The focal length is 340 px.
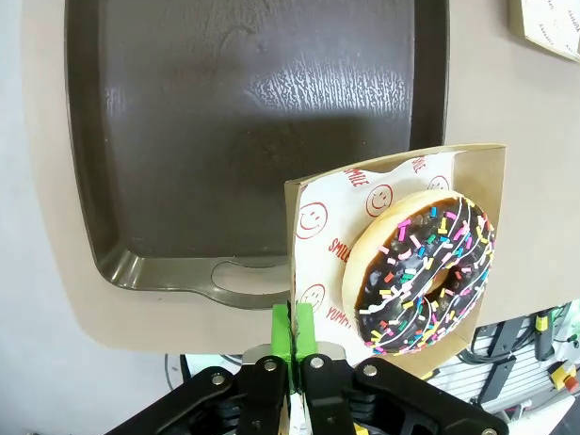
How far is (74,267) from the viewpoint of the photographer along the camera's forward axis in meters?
0.289

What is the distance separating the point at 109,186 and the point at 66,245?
0.280 ft

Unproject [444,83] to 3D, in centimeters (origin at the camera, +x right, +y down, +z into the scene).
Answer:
(11.5, -10.0, 22.2)

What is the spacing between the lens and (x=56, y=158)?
9.71 inches

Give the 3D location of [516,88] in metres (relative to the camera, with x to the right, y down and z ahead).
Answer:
(0.212, -0.121, 0.254)

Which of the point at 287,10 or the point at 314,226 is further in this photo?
the point at 287,10

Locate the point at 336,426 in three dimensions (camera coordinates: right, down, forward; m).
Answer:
(0.011, 0.051, 0.071)

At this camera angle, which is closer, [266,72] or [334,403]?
[334,403]

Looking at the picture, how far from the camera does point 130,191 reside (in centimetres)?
26.3

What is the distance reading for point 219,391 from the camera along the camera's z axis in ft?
0.289

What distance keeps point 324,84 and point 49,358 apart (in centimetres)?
199.5

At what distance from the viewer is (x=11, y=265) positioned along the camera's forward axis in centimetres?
120.4

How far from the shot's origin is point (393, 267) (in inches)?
5.72

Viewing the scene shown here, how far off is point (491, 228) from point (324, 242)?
0.311 feet

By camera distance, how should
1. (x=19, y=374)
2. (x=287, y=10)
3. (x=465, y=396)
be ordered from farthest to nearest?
1. (x=19, y=374)
2. (x=465, y=396)
3. (x=287, y=10)

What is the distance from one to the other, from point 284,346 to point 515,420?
105.0cm

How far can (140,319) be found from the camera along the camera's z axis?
1.037 ft

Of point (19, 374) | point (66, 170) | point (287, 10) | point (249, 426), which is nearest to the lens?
point (249, 426)

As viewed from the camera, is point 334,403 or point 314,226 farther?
point 314,226

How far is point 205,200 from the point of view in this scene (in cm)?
27.0

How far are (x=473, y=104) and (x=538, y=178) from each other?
0.121 meters

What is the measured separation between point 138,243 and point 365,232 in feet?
0.698

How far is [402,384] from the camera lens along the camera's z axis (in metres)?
0.086
